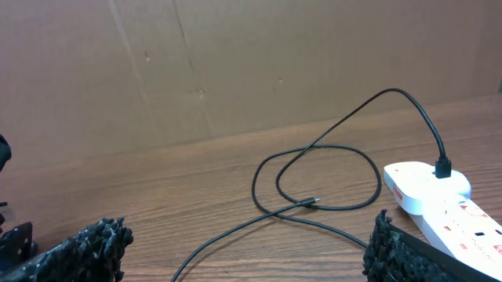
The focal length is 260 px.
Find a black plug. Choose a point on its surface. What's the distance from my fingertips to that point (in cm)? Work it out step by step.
Where the fingertips would meet: pixel (247, 233), depth ≈ 9.5 cm
Black plug: pixel (443, 164), depth ≈ 27.2 cm
Forward = object depth - fingertip depth = 27.2 - 9.5 = 17.7 cm
Right of the fingertips ≈ 21.1 cm
Down from the fingertips ≈ -0.9 cm
Straight-line distance = sqrt(forward^2 + right^2 + down^2) = sqrt(17.7^2 + 21.1^2 + (-0.9)^2) = 27.6 cm
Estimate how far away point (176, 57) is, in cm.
58.4
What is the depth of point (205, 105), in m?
0.628
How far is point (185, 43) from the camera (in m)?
0.569
